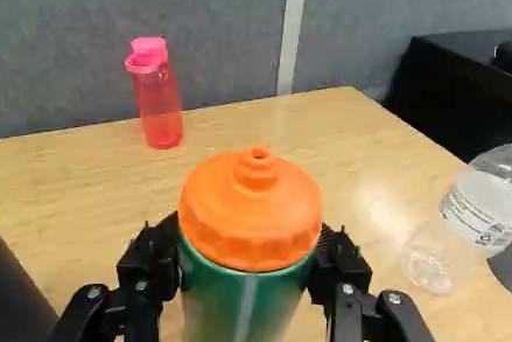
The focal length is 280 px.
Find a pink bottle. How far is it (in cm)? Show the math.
Position in the image: (159, 107)
Endpoints: (141, 36), (172, 148)
Apparent size = √((172 - 141)² + (148 - 36)²) = 116 px
True size ≈ 17.5 cm
Distance from the camera = focal length · true size / apparent size = 280 · 17.5 / 116 = 42.2 cm
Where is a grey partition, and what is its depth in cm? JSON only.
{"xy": [92, 5], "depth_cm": 44.7}
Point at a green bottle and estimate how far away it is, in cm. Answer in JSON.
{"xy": [230, 325], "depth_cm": 13.7}
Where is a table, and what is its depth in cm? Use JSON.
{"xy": [75, 189], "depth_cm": 41.1}
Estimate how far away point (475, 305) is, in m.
0.292
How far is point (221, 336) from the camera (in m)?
0.145
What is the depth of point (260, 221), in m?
0.114
